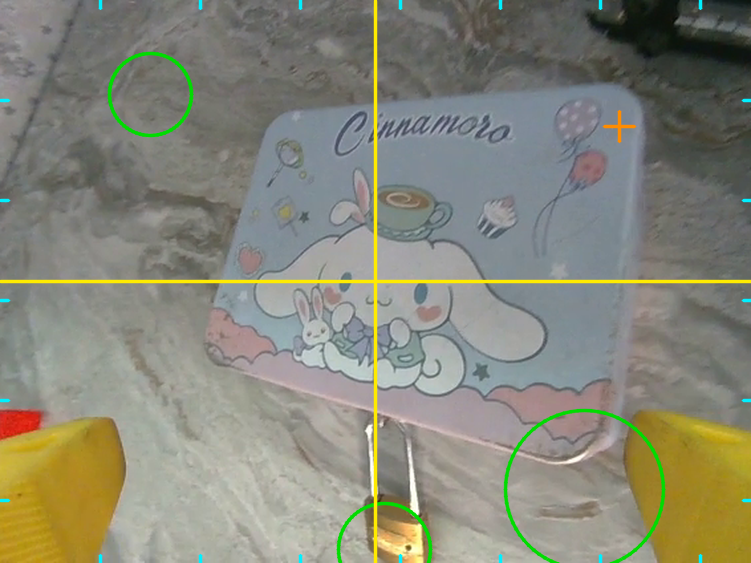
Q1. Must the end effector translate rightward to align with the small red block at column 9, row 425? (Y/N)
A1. N

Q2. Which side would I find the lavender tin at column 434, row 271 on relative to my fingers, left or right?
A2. The lavender tin at column 434, row 271? right.

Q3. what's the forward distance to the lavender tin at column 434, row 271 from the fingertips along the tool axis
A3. Close to 10.1 cm.

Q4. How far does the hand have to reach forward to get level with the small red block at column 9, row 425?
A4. Roughly 22.9 cm ahead of the tips.

